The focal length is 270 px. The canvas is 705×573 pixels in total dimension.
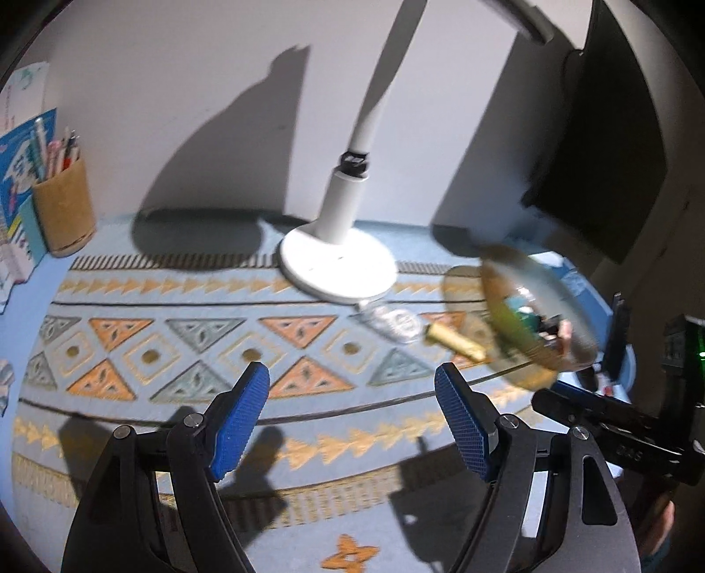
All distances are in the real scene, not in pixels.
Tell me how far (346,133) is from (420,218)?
0.702 feet

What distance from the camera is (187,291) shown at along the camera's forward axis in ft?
0.86

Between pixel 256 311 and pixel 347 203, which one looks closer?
pixel 256 311

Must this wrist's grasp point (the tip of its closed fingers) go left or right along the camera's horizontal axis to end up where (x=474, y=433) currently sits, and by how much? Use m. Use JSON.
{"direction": "right", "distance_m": 0.041}

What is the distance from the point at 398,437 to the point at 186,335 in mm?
220

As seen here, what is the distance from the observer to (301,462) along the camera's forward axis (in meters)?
0.18

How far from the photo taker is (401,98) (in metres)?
0.31

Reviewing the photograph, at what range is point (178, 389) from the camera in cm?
18.7

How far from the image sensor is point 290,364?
0.797 feet

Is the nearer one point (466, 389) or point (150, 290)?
point (466, 389)

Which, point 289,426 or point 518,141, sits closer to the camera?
point 289,426

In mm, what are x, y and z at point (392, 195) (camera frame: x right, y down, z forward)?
(72, -165, 428)

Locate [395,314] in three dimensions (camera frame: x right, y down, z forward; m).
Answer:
(0.054, 0.023, 0.312)

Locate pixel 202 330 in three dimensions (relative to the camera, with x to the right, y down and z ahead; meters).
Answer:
(-0.145, 0.035, 0.237)

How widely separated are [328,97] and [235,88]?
12.4 cm

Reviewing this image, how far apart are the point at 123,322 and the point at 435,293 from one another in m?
0.40

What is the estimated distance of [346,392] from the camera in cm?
23.7

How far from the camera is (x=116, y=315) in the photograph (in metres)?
0.21

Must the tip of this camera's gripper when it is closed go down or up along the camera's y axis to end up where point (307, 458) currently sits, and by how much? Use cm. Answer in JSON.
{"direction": "down", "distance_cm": 9.4}

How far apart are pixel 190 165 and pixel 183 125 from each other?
0.202ft

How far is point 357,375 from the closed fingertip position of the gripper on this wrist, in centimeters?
13.2

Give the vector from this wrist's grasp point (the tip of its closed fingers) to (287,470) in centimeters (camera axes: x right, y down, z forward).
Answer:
(-4.7, 9.9, 4.1)

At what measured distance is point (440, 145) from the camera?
1.234 feet

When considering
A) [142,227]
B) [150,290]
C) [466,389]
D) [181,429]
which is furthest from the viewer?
[142,227]

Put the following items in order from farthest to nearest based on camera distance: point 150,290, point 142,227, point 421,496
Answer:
1. point 142,227
2. point 150,290
3. point 421,496

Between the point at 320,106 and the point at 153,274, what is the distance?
30.0 cm

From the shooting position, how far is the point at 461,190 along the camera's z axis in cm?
45.0
